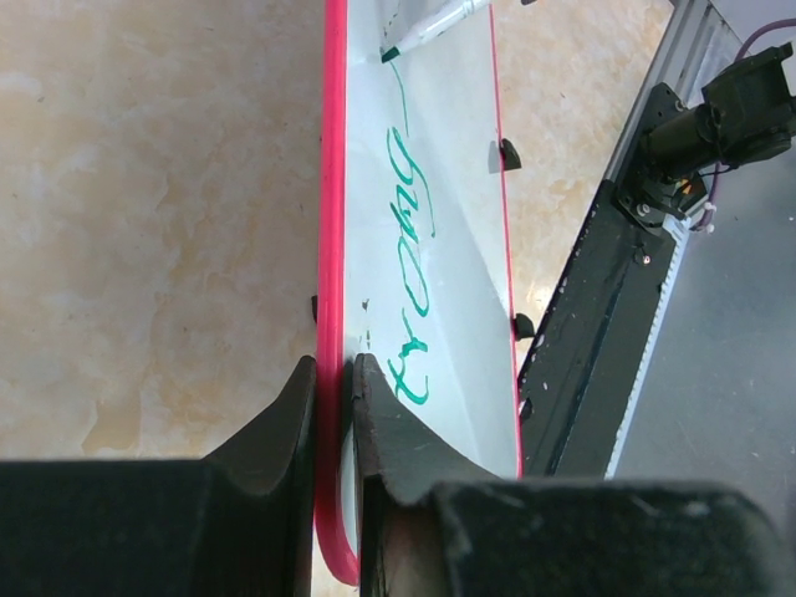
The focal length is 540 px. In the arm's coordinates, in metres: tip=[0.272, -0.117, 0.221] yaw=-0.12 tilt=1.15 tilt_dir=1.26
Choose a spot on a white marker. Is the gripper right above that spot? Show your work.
White marker: pixel (435, 24)
Spot straight below the gripper: (204, 402)
Gap right in the image: about 0.037 m
Gap up in the image: about 0.124 m
Image right, in the arm's axes = (cos(yaw), sin(yaw)) = (cos(-0.12), sin(-0.12)) = (0.993, -0.120)
Image up, in the arm's axes = (-sin(yaw), cos(yaw)) = (0.120, 0.993)
Move = gap right * image right + gap up * image up = 0.037 * (0.993, -0.120) + 0.124 * (0.120, 0.993) = (0.052, 0.119) m
Target = tip + move = (0.272, -0.117) + (0.052, 0.119) = (0.324, 0.002) m
Distance to move = sqrt(0.052^2 + 0.119^2) = 0.130 m
Lined up (within 0.02 m)? 0.130 >= 0.02, so no
